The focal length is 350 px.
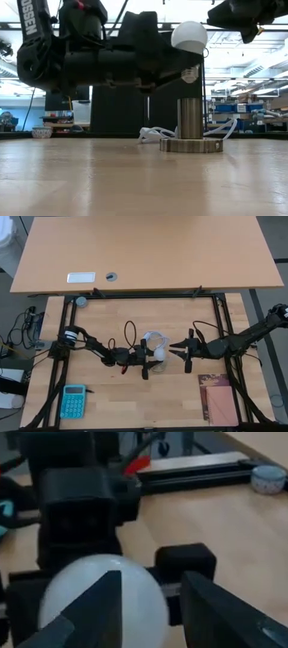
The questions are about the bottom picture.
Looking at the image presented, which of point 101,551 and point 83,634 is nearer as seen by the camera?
point 83,634

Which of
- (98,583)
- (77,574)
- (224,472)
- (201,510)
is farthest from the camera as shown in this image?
(224,472)

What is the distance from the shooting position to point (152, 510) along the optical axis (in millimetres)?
634

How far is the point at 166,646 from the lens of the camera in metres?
0.374

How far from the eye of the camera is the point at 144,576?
152mm

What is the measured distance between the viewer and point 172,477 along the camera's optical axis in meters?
0.728

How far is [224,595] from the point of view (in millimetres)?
89

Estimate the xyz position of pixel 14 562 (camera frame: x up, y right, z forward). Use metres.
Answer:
(-0.033, -0.189, 0.497)

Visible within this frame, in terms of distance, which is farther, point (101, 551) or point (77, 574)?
point (101, 551)

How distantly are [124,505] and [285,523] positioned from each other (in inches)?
17.56

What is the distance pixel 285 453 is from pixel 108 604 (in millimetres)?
926

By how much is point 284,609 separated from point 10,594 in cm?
33.8

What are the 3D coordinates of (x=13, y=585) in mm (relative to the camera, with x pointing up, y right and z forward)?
(-26, -75, 194)

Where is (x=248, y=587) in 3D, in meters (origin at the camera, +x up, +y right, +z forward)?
(-0.060, 0.133, 0.457)

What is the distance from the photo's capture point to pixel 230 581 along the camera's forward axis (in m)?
0.467

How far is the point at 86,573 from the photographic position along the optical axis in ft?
0.486

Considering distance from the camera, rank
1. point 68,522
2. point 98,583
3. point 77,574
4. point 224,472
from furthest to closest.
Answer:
1. point 224,472
2. point 68,522
3. point 77,574
4. point 98,583

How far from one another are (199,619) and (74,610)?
31 mm

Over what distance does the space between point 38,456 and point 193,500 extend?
0.451 m

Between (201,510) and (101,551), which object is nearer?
(101,551)

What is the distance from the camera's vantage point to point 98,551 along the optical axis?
235 millimetres

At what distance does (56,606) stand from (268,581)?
379 millimetres

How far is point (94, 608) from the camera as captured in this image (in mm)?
79
